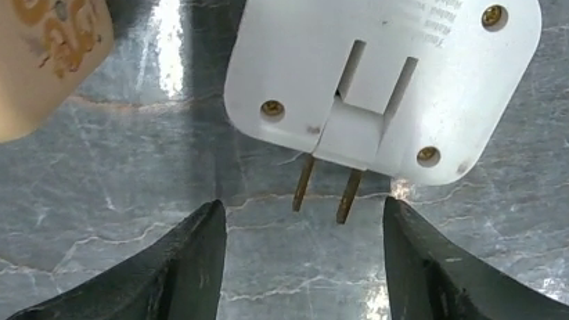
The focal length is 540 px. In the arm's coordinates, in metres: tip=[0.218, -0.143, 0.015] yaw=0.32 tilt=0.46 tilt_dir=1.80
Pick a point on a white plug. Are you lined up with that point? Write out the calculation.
White plug: at (385, 49)
Going straight down, the gripper lands at: (301, 201)
Gap right in the image ≈ 0.020 m
Gap up in the image ≈ 0.046 m
Image right, in the arm's axes = (cos(yaw), sin(yaw)) = (cos(0.32), sin(0.32)) = (0.949, 0.315)
Image up, in the arm's axes = (-sin(yaw), cos(yaw)) = (-0.315, 0.949)
Move = gap right * image right + gap up * image up = 0.020 * (0.949, 0.315) + 0.046 * (-0.315, 0.949) = (0.004, 0.050) m
New position = tip + move = (0.218, -0.143) + (0.004, 0.050) = (0.222, -0.093) m
Length of the move = sqrt(0.004^2 + 0.050^2) = 0.050 m
Lined up (within 0.02 m)? 0.050 >= 0.02, so no
